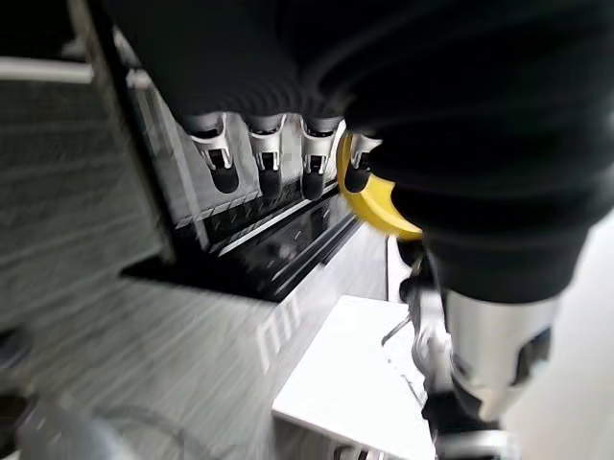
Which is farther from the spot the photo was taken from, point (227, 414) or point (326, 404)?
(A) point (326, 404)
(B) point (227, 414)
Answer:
(A) point (326, 404)
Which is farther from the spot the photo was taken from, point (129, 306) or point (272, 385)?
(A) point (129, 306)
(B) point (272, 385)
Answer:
(B) point (272, 385)
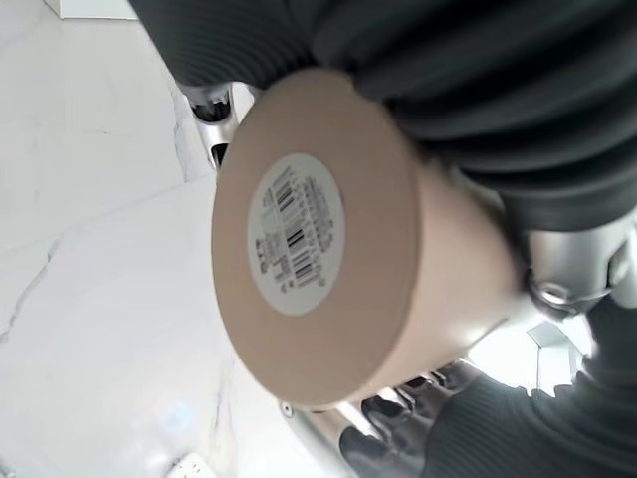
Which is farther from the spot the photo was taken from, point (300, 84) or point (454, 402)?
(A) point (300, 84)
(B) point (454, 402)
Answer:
(B) point (454, 402)
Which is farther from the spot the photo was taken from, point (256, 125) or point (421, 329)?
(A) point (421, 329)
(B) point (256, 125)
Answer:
(B) point (256, 125)
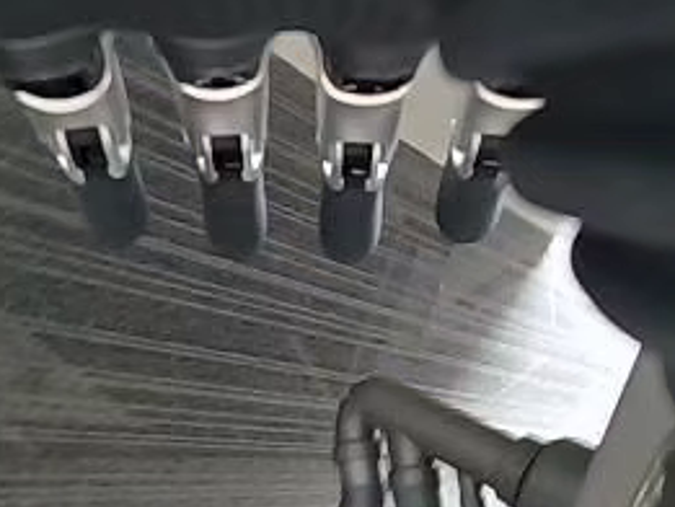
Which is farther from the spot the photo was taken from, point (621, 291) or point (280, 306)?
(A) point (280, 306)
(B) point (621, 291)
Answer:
(A) point (280, 306)
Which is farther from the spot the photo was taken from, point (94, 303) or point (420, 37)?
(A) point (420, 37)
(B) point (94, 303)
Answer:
(B) point (94, 303)
